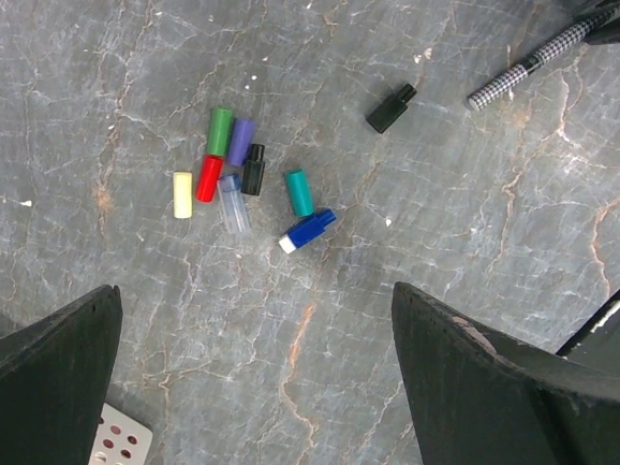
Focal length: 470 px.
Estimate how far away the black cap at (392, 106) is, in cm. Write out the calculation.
Physical size ≈ 3.4 cm
Opposite edges: (372, 127), (412, 87)
Size in pixels = √((412 - 372)² + (127 - 87)²) = 57 px
Depth = focal length · physical size / size in pixels = 470 · 3.4 / 57 = 28.0 cm
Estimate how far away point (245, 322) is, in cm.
34.5
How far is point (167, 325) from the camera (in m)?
0.35
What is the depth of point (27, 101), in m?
0.31
